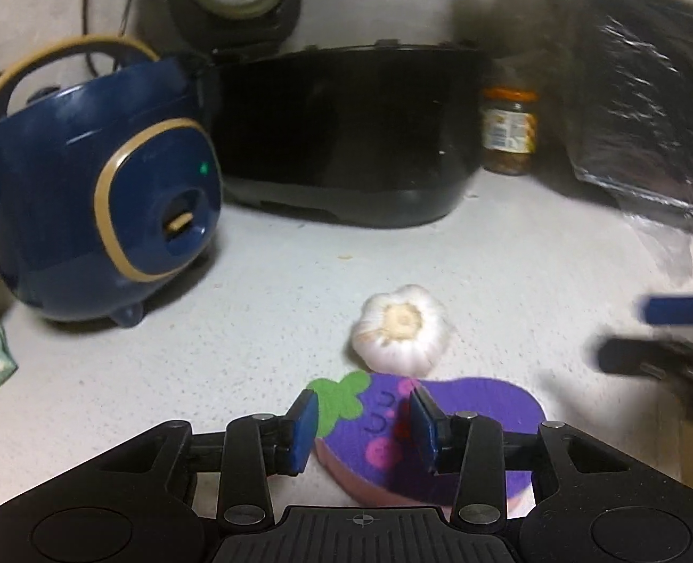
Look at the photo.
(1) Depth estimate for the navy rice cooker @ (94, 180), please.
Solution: 20.0 centimeters
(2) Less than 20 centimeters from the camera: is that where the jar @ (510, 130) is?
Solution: no
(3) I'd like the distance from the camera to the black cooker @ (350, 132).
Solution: 32.4 centimeters
